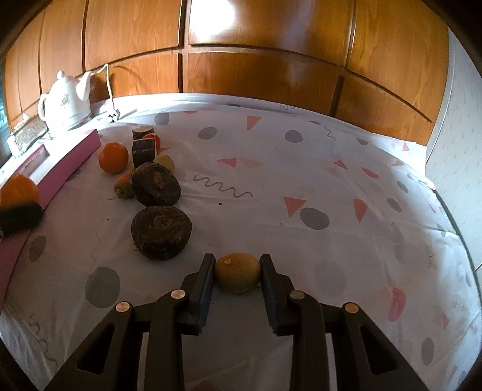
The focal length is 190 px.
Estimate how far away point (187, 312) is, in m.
0.070
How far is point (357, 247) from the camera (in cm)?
14.5
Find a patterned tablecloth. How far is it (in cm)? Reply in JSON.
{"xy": [301, 180], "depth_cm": 21.0}
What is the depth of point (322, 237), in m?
0.150
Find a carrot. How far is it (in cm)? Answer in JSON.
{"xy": [123, 186], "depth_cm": 15.1}
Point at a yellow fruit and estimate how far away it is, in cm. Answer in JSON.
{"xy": [166, 162], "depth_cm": 17.9}
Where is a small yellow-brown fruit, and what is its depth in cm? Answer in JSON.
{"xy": [238, 272], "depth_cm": 10.2}
